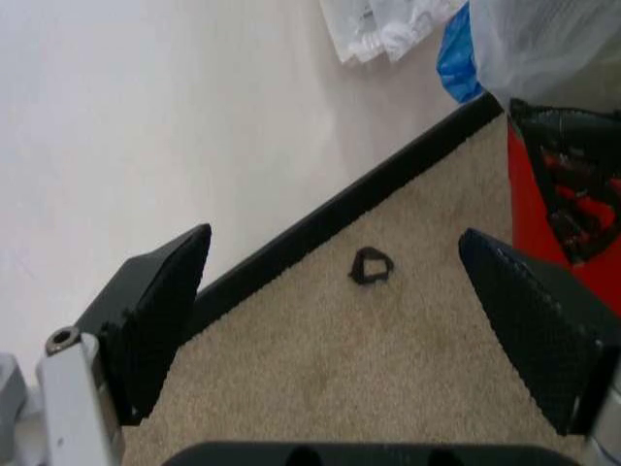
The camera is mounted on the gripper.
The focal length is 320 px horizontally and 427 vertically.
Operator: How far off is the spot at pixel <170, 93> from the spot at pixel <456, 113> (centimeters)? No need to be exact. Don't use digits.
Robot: Forty-seven centimetres.
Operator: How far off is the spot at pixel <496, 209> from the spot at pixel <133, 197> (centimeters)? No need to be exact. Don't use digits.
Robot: Fifty-one centimetres.
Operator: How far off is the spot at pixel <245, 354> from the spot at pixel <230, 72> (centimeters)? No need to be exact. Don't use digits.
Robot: Twenty-nine centimetres.
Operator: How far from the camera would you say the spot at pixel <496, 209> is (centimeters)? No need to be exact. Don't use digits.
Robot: Forty-seven centimetres.
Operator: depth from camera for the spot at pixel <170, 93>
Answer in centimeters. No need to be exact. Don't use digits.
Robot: Thirty-nine centimetres.
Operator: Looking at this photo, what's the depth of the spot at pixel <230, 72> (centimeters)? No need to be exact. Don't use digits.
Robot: Forty centimetres.
